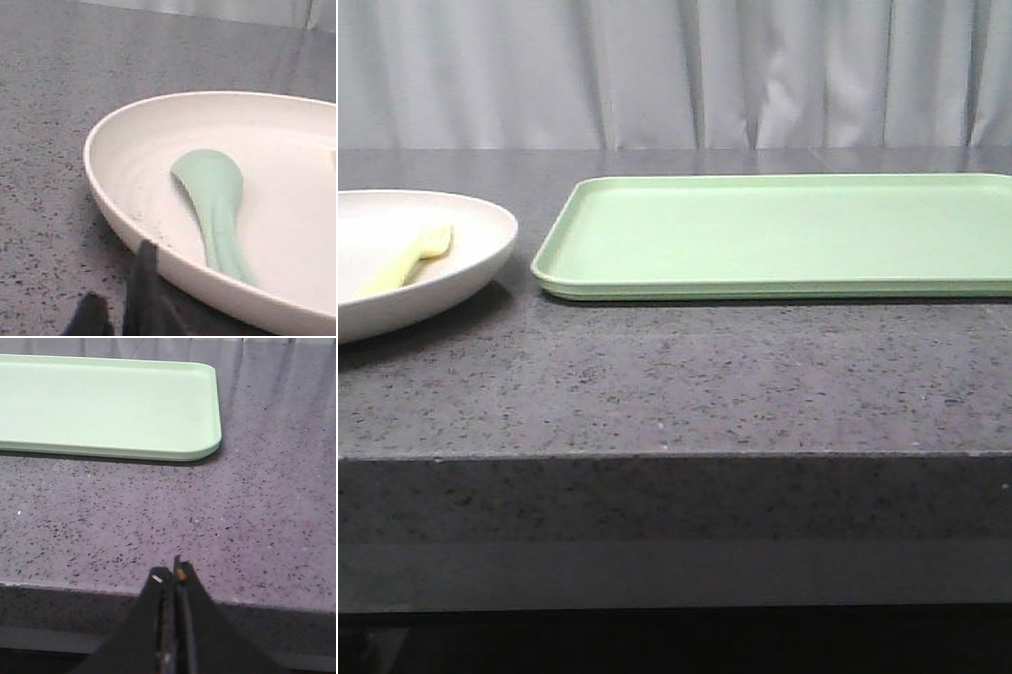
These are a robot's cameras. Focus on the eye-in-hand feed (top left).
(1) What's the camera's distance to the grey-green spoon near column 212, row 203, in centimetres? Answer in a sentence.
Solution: In camera coordinates, the grey-green spoon near column 212, row 203 has a depth of 31.0cm.
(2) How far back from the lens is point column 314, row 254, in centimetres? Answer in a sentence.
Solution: From where the picture was taken, point column 314, row 254 is about 30.0cm away.
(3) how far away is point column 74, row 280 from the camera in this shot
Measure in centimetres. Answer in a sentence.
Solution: Looking through the camera, point column 74, row 280 is about 25.8cm away.
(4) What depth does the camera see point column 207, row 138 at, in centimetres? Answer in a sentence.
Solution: Looking through the camera, point column 207, row 138 is about 38.7cm away.
